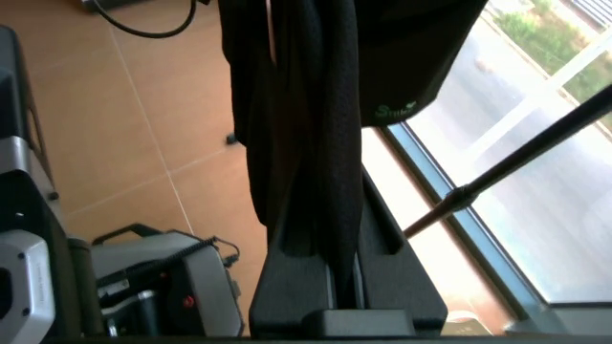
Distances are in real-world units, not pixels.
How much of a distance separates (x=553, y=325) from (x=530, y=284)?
20.4cm

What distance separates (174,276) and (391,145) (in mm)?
1041

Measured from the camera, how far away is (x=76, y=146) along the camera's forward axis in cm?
127.4

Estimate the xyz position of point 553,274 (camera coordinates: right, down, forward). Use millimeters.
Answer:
(882, 354, 1075)

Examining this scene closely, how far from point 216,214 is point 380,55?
35.22 inches

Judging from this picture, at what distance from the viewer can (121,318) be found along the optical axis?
33.24 inches

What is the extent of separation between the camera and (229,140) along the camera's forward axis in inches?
52.04

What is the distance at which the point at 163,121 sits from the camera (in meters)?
1.355

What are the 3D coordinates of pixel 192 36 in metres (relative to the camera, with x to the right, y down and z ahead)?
(-0.567, -0.706, 1.574)

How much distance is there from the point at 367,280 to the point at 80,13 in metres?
2.053

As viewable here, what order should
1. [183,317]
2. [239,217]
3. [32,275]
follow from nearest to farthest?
1. [32,275]
2. [183,317]
3. [239,217]

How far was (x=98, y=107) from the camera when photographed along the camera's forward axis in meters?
1.355

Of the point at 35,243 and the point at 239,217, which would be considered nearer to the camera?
the point at 35,243

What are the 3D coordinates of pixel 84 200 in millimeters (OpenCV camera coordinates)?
(-848, 100, 1189)

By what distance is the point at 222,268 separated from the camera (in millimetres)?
908

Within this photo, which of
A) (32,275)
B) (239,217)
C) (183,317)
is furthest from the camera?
(239,217)

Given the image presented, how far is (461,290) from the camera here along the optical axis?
47.12 inches

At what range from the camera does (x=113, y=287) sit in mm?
885

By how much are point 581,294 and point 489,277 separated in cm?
28.3

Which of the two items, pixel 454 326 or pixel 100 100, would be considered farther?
pixel 100 100

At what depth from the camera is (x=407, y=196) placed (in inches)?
52.55

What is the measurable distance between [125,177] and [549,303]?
1681mm

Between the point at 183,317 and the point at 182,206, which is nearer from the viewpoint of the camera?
the point at 183,317
